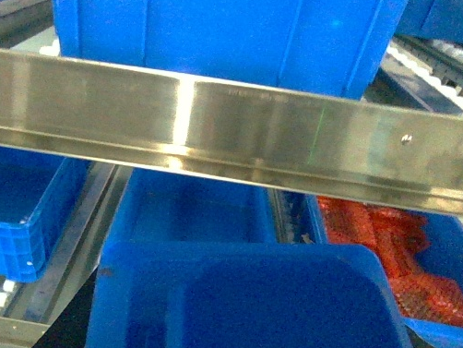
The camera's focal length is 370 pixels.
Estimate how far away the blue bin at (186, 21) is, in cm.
33.9
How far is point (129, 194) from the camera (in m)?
0.818
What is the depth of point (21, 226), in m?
0.703
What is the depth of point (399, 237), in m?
0.882
